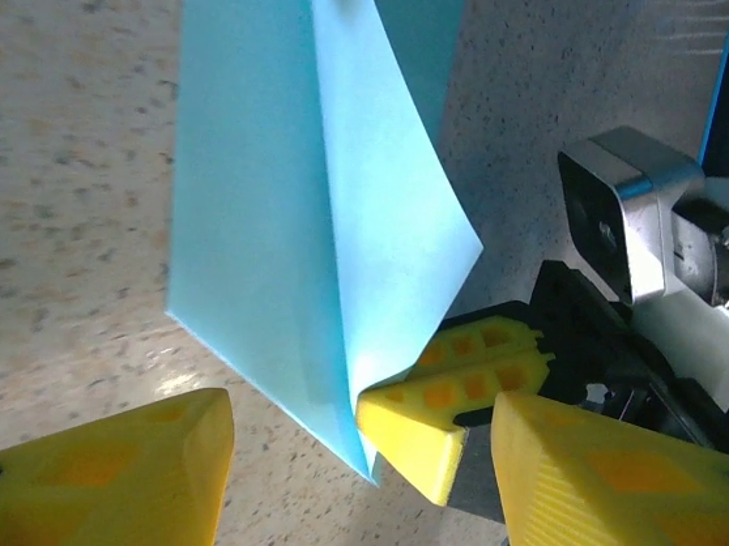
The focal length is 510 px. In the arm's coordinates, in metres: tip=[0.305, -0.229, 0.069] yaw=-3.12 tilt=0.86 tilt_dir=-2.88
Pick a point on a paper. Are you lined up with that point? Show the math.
Paper: at (289, 167)
Spot straight below the gripper: (194, 321)
Gap right in the image: about 0.032 m
Gap up in the image: about 0.035 m
Image right, in the arm's axes = (cos(yaw), sin(yaw)) = (cos(-3.12), sin(-3.12)) = (-1.000, -0.022)
Image up, in the arm's axes = (-sin(yaw), cos(yaw)) = (0.022, -1.000)
Move = gap right * image right + gap up * image up = 0.032 * (-1.000, -0.022) + 0.035 * (0.022, -1.000) = (-0.031, -0.036) m
Goal = tip + move = (0.305, -0.229) + (-0.031, -0.036) = (0.274, -0.265) m
Length of the move = sqrt((-0.031)^2 + (-0.036)^2) = 0.048 m
Lined up (within 0.02 m)? 0.048 >= 0.02, so no
